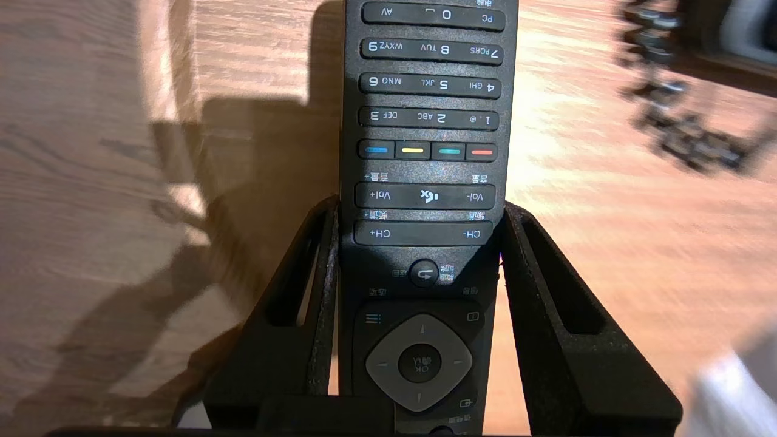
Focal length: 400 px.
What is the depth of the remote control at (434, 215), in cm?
10.5
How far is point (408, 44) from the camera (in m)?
0.10
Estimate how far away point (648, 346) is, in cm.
22.8
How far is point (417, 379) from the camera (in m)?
0.10
